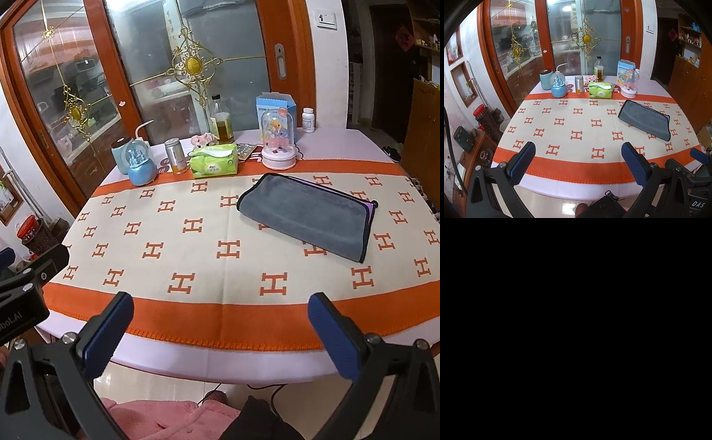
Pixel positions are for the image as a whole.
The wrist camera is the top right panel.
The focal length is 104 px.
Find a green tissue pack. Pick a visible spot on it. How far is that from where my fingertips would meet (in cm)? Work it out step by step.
Where the fingertips would meet: at (576, 140), depth ≈ 13.1 cm
Green tissue pack: at (600, 90), depth ≈ 56.9 cm
Ahead = object depth - fingertip depth = 56.9 - 13.1 = 43.8 cm
Right of the fingertips ≈ 13.4 cm
Down from the fingertips ≈ -16.5 cm
Total distance = sqrt(ahead^2 + right^2 + down^2) = sqrt(43.8^2 + 13.4^2 + (-16.5)^2) = 48.7 cm
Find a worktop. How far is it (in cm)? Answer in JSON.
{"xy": [561, 186], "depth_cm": 27.7}
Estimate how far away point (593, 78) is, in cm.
67.3
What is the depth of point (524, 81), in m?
1.04
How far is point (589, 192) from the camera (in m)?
0.26
